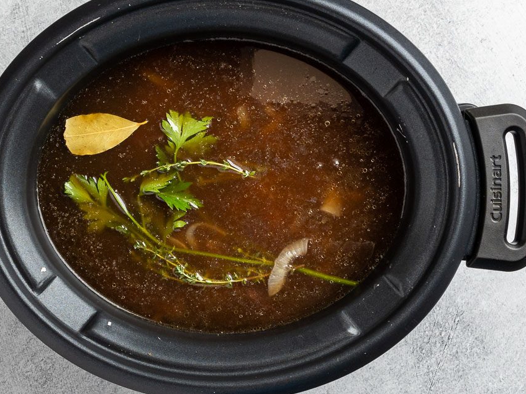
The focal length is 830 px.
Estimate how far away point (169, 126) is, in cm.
58.7
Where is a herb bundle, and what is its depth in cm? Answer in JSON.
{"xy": [176, 208], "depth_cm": 59.9}
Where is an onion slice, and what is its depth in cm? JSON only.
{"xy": [285, 264], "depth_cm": 60.5}
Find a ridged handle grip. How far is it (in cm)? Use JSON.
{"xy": [500, 186], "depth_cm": 57.7}
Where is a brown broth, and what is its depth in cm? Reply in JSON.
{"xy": [255, 210], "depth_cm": 60.2}
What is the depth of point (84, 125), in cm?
59.3
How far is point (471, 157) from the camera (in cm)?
57.1
